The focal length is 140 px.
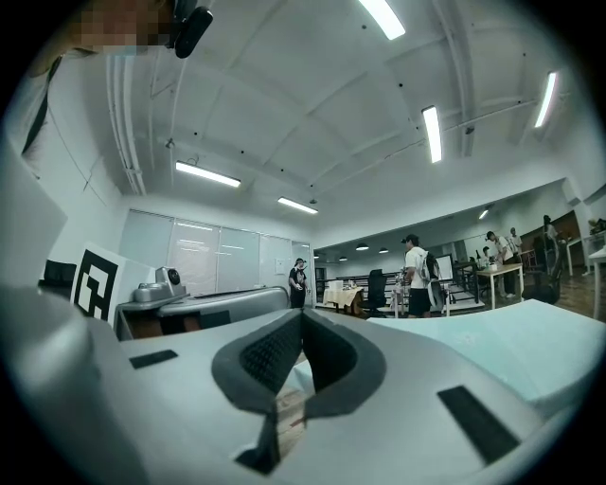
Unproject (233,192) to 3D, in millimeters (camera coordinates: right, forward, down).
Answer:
(-1887, 3592, -1299)

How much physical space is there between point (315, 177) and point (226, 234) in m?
2.753

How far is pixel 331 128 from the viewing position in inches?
89.39

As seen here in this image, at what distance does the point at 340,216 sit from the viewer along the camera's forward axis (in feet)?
14.837

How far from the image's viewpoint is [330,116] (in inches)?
80.12

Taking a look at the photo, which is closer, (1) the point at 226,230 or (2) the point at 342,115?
(2) the point at 342,115

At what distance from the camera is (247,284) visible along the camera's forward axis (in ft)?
10.881

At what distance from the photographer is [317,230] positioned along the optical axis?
5.208m

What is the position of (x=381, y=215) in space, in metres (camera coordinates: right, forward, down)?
(2.130, 3.555, -0.668)

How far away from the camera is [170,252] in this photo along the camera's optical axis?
232.0 cm

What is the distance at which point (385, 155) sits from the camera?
281.6 centimetres

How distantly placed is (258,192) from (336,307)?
3.849m

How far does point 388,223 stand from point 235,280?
409.2 cm

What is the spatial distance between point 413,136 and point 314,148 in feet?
7.008

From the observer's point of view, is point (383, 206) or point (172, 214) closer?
point (172, 214)

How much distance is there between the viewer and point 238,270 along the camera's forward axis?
3.246m

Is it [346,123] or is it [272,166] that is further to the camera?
[272,166]
